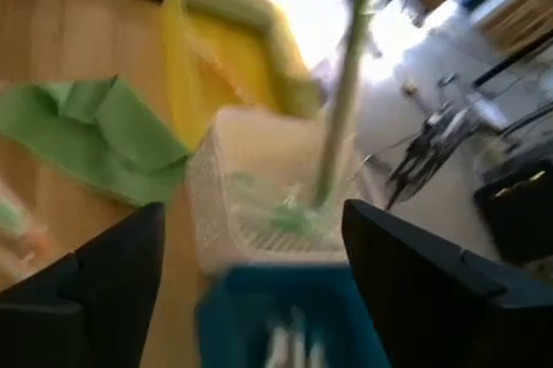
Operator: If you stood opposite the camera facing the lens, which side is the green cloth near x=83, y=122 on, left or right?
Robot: Right
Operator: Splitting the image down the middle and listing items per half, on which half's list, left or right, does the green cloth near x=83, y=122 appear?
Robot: Left
